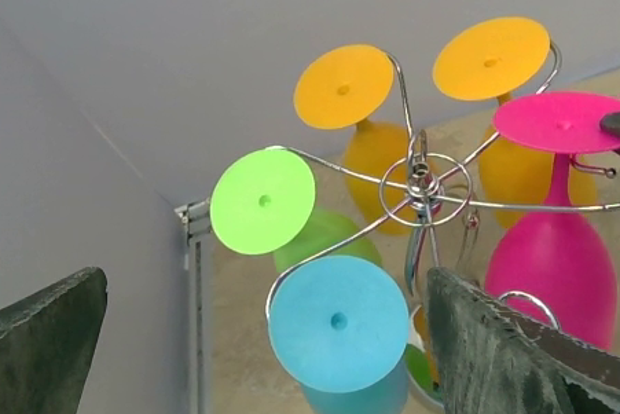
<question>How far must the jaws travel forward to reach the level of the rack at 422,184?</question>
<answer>13.6cm</answer>
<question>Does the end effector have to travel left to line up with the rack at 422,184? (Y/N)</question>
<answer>N</answer>
